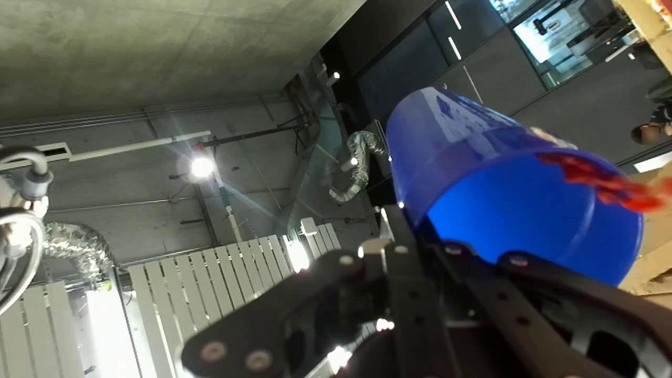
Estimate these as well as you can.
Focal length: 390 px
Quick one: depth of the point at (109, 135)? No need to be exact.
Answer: Depth: 4.1 m.
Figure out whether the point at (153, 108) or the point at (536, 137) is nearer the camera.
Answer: That would be the point at (536, 137).
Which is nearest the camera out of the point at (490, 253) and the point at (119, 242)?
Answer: That would be the point at (490, 253).
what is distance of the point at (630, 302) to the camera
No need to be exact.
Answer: 0.1 m or so.
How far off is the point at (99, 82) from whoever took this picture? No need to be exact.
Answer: I'd estimate 3.7 m.
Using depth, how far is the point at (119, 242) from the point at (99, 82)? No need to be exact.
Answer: Estimated: 1.5 m.
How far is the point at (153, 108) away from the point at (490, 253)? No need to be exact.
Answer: 4.9 m or so.
